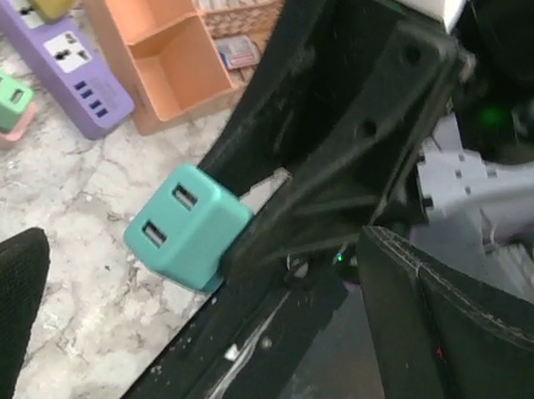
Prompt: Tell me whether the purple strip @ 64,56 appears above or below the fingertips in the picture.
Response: above

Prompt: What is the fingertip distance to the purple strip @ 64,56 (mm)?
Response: 383mm

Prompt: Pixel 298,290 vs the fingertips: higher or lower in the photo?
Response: lower

